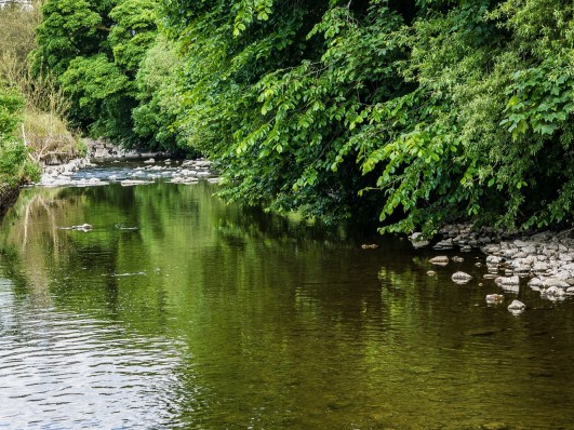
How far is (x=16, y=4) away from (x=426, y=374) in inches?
2535

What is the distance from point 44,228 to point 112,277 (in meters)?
8.31

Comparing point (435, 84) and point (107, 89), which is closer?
point (435, 84)

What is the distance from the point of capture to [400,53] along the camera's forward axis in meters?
16.1

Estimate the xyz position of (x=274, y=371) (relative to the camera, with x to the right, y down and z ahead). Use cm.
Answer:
(-15, 183, 950)

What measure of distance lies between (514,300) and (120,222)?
1460 centimetres

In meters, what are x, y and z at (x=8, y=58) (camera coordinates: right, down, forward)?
(-16.80, -9.41, 49.12)

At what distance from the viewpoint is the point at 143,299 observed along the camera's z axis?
1358cm

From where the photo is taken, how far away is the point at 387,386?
877cm

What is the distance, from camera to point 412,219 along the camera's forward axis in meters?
16.2

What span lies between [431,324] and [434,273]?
11.2 feet

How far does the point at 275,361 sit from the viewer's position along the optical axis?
990 cm

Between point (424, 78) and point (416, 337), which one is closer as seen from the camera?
point (416, 337)

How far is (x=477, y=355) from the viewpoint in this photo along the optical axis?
9.67 metres

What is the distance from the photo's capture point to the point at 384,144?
15665 mm

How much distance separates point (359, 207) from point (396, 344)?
35.4ft

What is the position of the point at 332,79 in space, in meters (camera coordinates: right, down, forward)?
(0.89, -2.66, 15.91)

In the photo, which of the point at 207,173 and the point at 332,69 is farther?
the point at 207,173

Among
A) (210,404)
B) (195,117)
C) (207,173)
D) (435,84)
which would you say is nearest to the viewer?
(210,404)

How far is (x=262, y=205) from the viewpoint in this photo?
2817cm

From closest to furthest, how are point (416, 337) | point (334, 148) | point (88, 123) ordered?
point (416, 337) < point (334, 148) < point (88, 123)

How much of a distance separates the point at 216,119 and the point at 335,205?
3.62 metres

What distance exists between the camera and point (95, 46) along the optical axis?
200ft
